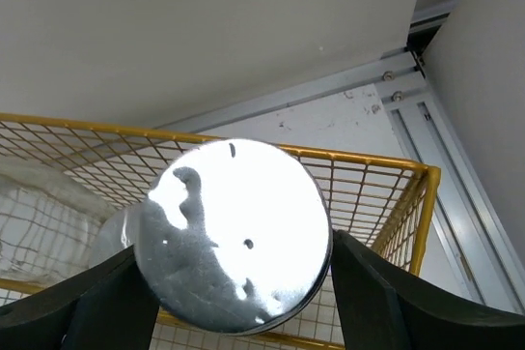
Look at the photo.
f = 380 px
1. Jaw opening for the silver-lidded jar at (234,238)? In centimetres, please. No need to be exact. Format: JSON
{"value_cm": 6}
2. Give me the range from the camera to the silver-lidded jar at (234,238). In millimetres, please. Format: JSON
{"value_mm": 109}
